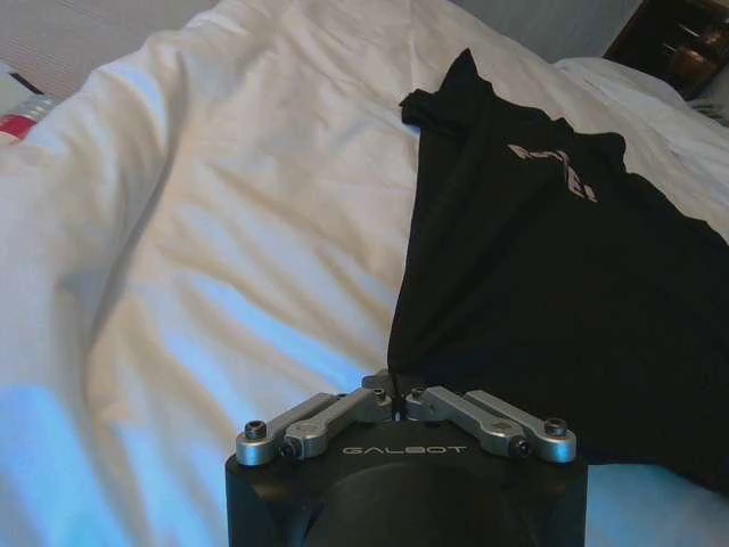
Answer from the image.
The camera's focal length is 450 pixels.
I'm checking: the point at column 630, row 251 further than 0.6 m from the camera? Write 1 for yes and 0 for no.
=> 0
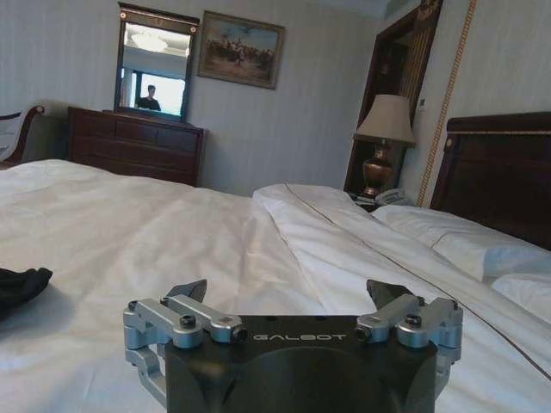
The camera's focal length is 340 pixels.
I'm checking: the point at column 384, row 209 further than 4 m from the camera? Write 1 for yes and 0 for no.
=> 0
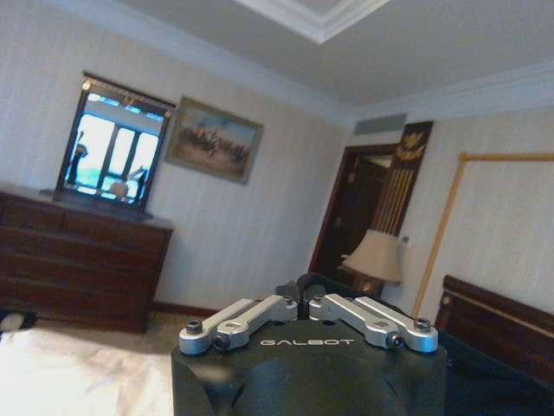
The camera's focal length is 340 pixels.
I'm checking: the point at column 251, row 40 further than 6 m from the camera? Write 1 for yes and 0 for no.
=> 0
